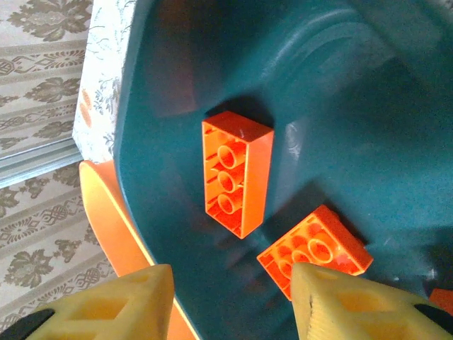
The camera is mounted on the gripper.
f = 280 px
further back: the orange lego at x=236, y=142 or the dark teal bowl ... the orange lego
